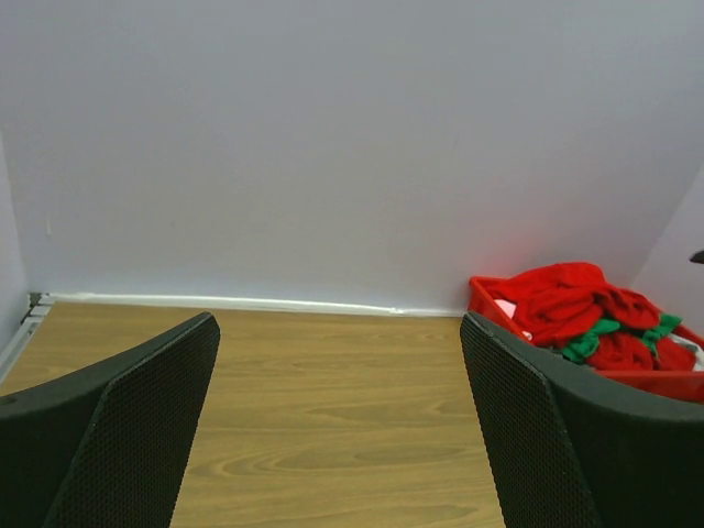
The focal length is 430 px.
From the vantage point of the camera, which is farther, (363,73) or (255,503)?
(363,73)

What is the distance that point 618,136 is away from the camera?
784 mm

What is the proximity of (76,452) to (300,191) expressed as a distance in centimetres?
64.9

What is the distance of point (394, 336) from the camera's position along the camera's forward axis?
761mm

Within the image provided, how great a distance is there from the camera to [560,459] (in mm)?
79

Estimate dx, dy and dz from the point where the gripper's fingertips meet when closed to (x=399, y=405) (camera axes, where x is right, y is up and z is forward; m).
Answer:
(0.070, -0.174, 0.461)

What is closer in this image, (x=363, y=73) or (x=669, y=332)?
(x=363, y=73)

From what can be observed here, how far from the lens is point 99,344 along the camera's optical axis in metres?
0.594

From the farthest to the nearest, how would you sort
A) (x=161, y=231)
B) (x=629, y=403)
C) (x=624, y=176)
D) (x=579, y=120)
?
(x=624, y=176)
(x=579, y=120)
(x=161, y=231)
(x=629, y=403)

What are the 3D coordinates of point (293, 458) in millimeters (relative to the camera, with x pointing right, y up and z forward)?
(-72, -219, 497)

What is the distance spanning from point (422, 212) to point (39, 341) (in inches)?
24.26

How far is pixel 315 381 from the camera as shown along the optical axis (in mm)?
618

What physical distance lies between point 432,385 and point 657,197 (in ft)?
2.082

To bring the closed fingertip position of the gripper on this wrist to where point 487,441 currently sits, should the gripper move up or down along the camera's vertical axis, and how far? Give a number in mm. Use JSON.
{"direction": "down", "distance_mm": 31}

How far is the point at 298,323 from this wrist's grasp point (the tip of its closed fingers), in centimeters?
59.6

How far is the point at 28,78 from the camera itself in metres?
0.550

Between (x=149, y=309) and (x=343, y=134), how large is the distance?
1.367ft

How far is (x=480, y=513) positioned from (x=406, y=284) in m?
0.437

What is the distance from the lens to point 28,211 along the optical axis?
0.627 m

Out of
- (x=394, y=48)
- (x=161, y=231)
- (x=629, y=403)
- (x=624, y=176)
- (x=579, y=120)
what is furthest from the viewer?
(x=624, y=176)

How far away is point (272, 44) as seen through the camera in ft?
1.936

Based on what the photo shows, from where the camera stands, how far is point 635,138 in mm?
793

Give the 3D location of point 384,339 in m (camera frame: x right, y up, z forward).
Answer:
(0.051, -0.121, 0.745)

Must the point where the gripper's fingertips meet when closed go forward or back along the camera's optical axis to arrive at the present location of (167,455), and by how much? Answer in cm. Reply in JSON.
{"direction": "back", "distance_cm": 3.8}

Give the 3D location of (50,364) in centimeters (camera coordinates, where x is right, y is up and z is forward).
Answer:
(-39.0, -12.2, 54.5)

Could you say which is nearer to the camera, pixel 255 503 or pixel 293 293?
pixel 255 503

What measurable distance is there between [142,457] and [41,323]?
0.647 m
